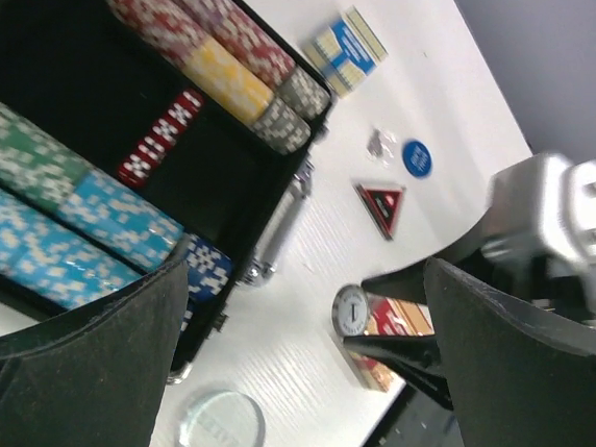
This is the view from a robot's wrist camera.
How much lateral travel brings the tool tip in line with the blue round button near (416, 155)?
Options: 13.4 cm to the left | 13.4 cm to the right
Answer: 13.4 cm to the right
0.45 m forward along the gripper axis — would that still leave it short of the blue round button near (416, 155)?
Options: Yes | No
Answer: No
